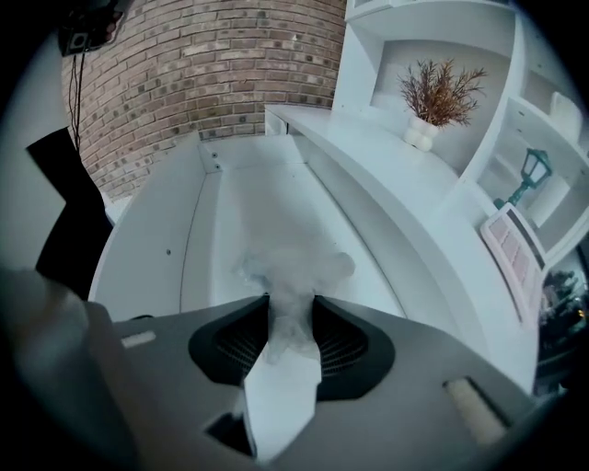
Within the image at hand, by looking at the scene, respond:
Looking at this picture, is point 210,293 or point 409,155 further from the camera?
point 409,155

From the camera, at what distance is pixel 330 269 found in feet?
0.626

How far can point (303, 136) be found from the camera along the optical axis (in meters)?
0.323

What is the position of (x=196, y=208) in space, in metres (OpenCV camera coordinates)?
(-0.196, -0.046, 0.240)

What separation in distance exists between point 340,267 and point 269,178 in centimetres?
25.6

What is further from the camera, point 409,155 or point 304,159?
point 304,159

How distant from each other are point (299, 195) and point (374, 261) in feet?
0.632

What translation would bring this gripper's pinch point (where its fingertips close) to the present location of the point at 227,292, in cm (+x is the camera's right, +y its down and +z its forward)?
(-7.8, 2.4, 5.1)

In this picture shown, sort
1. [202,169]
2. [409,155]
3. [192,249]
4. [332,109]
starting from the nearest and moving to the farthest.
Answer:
[192,249] < [409,155] < [202,169] < [332,109]

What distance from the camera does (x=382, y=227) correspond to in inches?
7.21

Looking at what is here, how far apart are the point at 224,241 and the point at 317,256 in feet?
0.475

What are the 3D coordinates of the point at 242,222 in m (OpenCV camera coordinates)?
(-0.090, -0.016, 0.230)

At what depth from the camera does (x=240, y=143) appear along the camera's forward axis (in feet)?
0.983

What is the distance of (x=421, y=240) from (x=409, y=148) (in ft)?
1.154

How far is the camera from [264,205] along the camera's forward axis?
26.0cm

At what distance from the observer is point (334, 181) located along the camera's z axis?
277mm

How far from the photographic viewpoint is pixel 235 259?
18.6 centimetres

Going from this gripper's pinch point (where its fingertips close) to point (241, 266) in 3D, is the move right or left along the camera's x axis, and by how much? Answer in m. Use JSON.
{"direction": "left", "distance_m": 0.066}

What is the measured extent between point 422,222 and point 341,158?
4.40 inches

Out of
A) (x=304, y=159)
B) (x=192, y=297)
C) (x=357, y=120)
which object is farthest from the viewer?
(x=357, y=120)

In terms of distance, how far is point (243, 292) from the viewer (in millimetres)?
160

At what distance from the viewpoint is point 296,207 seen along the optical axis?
266mm

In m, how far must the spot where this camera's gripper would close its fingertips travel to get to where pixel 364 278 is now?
0.138

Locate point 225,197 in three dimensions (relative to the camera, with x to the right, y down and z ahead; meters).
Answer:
(-0.145, -0.071, 0.266)

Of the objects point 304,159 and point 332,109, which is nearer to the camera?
point 304,159

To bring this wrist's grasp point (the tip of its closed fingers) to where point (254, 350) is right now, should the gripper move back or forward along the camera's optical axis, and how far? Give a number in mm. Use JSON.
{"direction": "back", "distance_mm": 31}

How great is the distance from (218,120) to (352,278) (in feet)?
3.110
